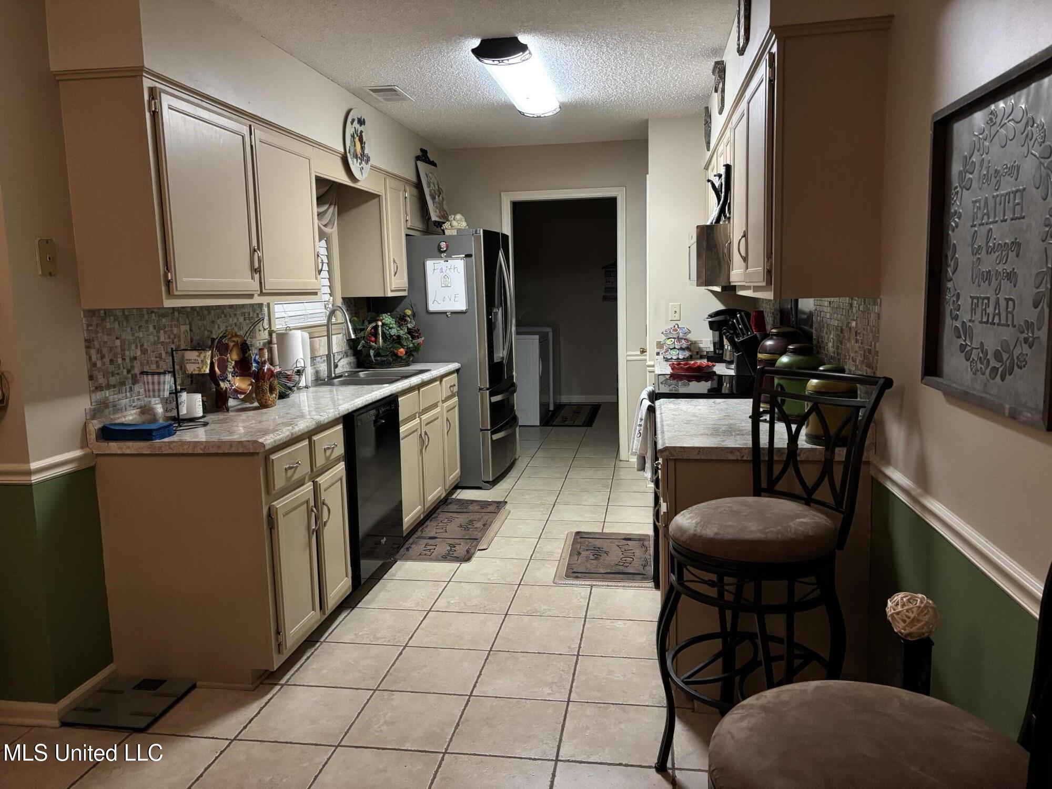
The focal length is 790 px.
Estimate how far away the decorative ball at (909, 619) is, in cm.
167.6
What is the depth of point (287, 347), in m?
4.063
